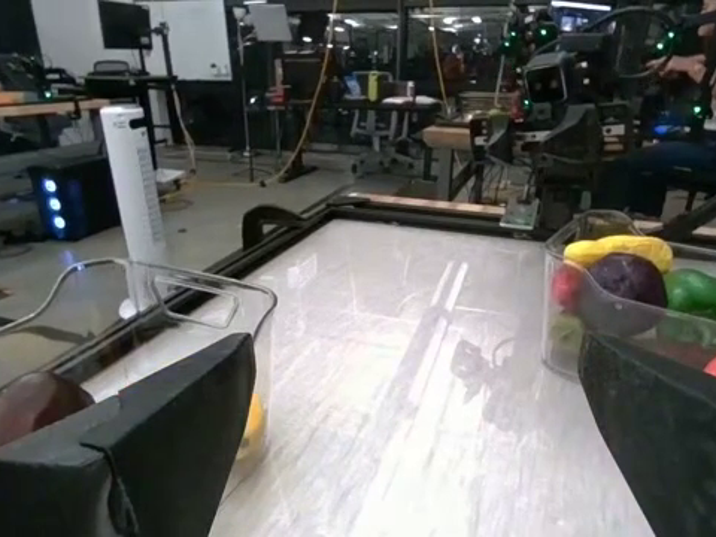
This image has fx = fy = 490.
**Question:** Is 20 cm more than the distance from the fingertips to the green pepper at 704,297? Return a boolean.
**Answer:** False

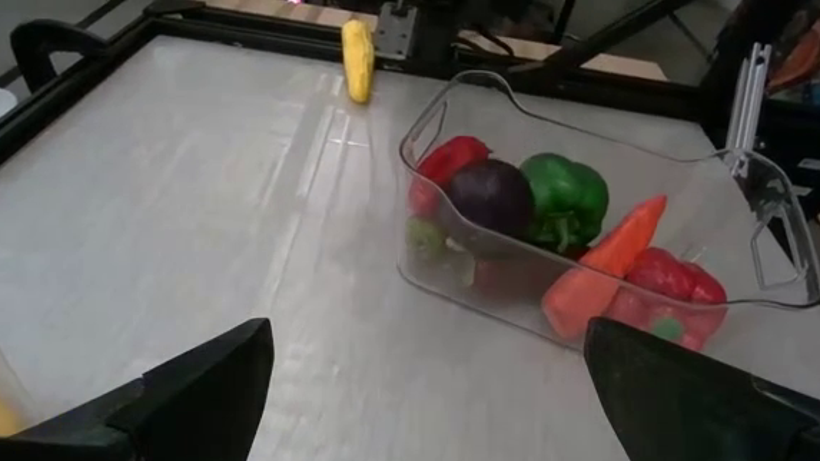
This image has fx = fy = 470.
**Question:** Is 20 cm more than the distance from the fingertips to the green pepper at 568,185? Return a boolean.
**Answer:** False

